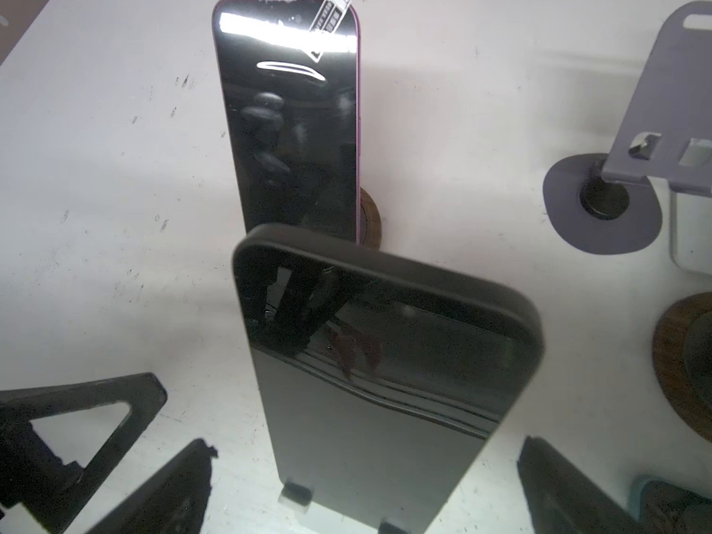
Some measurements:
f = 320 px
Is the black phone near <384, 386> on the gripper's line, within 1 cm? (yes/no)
no
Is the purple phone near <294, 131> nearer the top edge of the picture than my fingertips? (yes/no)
yes
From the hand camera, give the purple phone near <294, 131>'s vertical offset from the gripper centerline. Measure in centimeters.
up by 7.5 cm
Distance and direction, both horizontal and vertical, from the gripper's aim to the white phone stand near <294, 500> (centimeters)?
left by 3.7 cm / down by 7.6 cm
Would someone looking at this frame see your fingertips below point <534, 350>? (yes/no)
yes
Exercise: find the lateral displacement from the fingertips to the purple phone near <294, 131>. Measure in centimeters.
left by 4.0 cm
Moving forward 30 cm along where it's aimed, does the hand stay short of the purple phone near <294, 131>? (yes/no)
no
